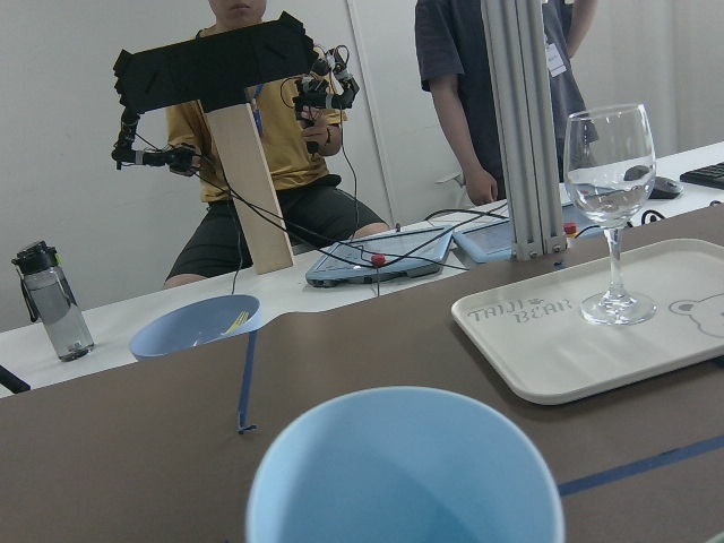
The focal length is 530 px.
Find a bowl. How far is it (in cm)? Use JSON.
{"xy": [220, 317], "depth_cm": 86.8}
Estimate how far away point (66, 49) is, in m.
2.166
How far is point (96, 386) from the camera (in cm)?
64.6
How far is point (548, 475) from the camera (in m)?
0.184
